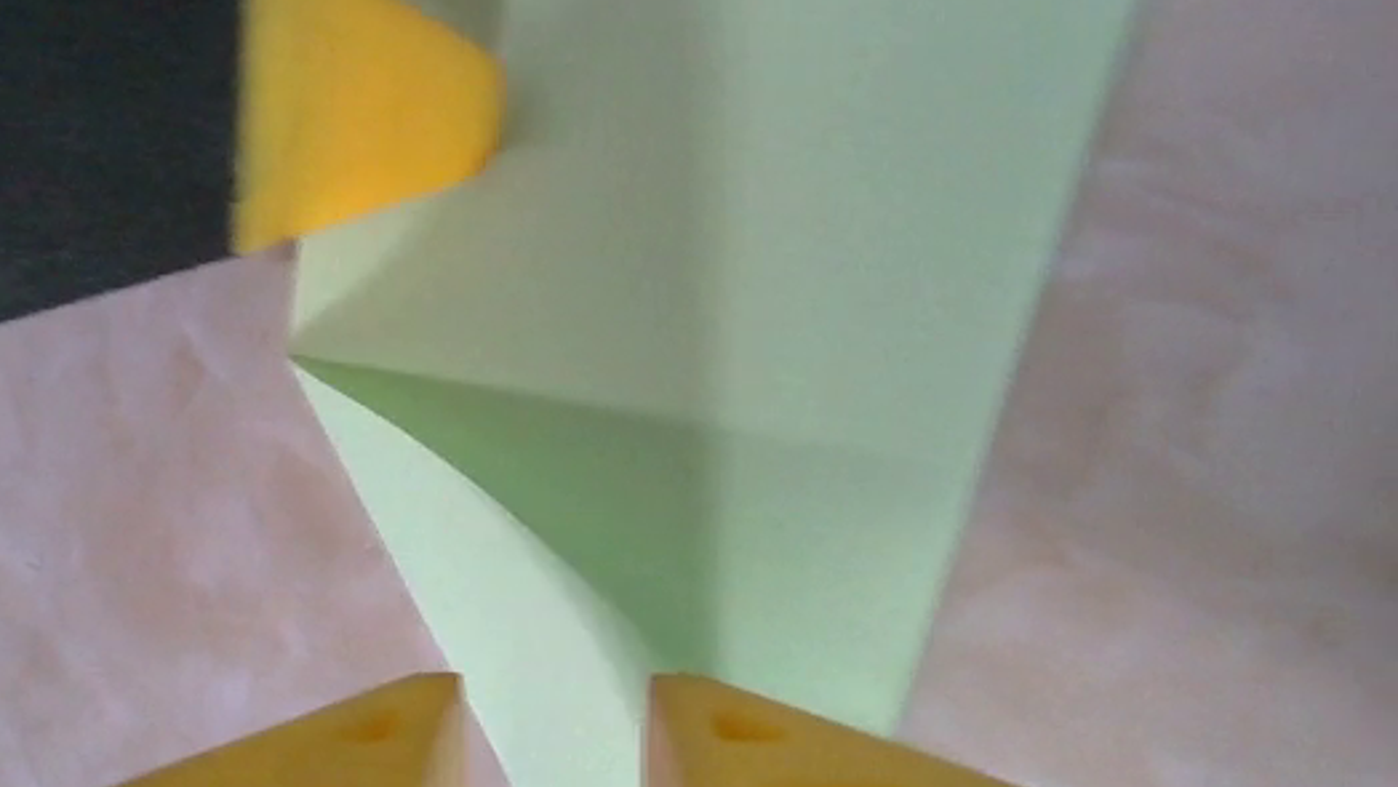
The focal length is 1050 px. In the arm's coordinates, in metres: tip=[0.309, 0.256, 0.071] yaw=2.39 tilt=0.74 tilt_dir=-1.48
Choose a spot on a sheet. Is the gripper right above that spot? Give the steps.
Sheet: pixel (817, 134)
Where the gripper would land: (797, 599)
Gap right in the image ≈ 0.004 m
Gap up in the image ≈ 0.062 m
Image right, in the arm's axes = (cos(yaw), sin(yaw)) = (cos(2.39), sin(2.39)) = (-0.731, 0.683)
Image up, in the arm's axes = (-sin(yaw), cos(yaw)) = (-0.683, -0.731)
Move = gap right × image right + gap up × image up = 0.004 × (-0.731, 0.683) + 0.062 × (-0.683, -0.731) = (-0.045, -0.043) m
Target = tip + move = (0.309, 0.256) + (-0.045, -0.043) = (0.264, 0.213) m
Distance to move = √((-0.045)² + (-0.043)²) = 0.062 m
Lined up (within 0.02 m)? 0.062 ≥ 0.02, so no
